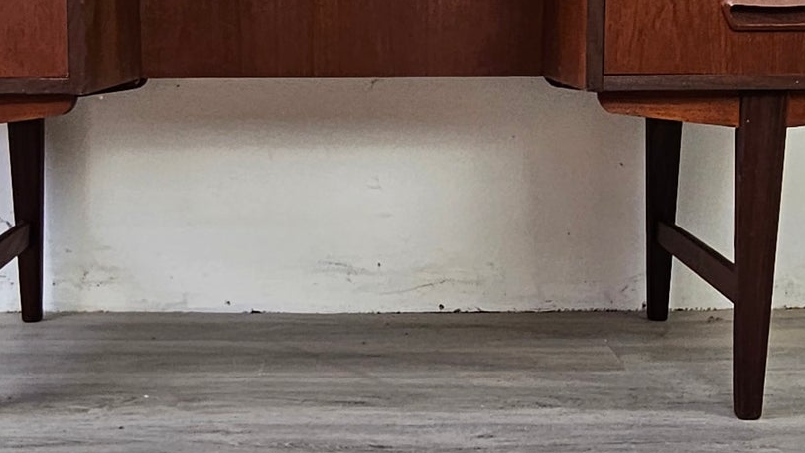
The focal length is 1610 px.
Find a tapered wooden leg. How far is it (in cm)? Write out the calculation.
Position in the image: (756, 245)
Endpoints: (746, 421), (761, 95)
Apparent span = √((761 − 746)² + (421 − 95)²) = 326 px
Physical span ≈ 32.8 cm
Distance = focal length × physical span / apparent span = 1610 × 32.8 / 326 = 162.0 cm
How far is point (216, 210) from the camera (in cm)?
218.1
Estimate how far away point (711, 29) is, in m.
1.577
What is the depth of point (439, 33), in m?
1.978
